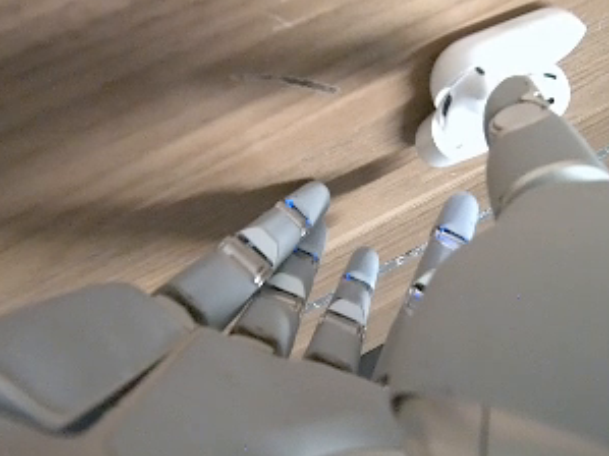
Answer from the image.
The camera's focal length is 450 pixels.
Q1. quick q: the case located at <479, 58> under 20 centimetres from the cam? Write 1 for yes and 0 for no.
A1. 1

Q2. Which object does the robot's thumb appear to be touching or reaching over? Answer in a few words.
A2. A white earbud case with earbuds

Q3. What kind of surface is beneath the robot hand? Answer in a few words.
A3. A wooden surface

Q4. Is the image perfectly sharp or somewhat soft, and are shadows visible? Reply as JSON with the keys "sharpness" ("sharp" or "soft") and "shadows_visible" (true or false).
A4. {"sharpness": "soft", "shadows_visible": true}

